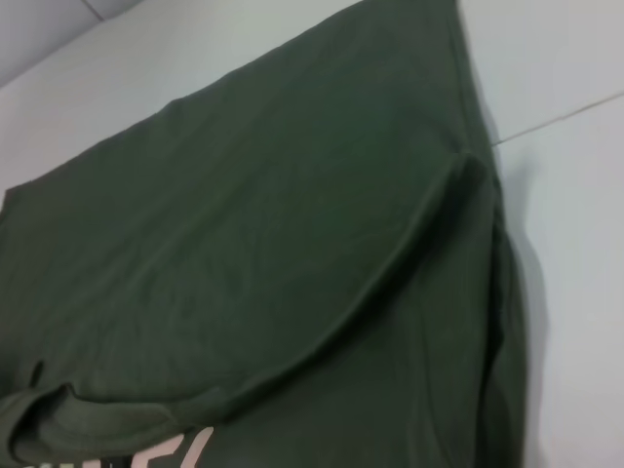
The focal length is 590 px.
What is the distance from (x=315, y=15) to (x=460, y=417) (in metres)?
0.424

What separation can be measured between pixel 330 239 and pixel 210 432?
0.126m

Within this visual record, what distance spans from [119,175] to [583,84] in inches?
16.16

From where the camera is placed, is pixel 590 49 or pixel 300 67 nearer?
pixel 590 49

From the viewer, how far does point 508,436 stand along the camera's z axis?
23.8 centimetres

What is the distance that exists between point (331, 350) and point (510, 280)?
0.094 metres

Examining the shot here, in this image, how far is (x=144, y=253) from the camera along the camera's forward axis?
45.5cm

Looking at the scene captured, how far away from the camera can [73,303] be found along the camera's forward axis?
0.466 metres

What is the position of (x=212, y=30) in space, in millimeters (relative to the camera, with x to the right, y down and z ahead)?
(-119, -233, 671)

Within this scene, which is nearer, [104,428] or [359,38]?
[104,428]

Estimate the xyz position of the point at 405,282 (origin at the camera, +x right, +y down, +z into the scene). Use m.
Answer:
(0.045, 0.023, 0.304)

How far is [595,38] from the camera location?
1.131ft

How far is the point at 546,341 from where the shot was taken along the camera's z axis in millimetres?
254

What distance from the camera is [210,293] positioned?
381 millimetres

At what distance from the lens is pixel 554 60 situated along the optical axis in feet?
1.155

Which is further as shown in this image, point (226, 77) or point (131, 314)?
point (226, 77)

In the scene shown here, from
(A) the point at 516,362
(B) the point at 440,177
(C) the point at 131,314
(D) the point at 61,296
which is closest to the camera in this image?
(A) the point at 516,362

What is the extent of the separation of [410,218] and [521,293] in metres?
0.078

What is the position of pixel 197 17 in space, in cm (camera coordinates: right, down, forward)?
(-14.5, -26.6, 72.1)

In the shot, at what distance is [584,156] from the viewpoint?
30.1cm

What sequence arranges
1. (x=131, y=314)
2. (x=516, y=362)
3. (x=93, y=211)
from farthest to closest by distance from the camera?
(x=93, y=211) → (x=131, y=314) → (x=516, y=362)

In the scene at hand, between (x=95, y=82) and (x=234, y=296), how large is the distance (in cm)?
52.7

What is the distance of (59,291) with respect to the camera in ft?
1.607
